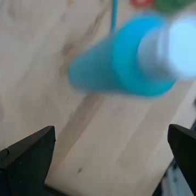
[INFO] the bottle located at (136, 60) lateral displacement: Right by 1.4 centimeters
[INFO] gripper line to the bottle located at (136, 60), vertical (wrist cam): Up by 4.2 centimeters
[INFO] the bottle located at (136, 60) z-depth: 10.3 centimeters
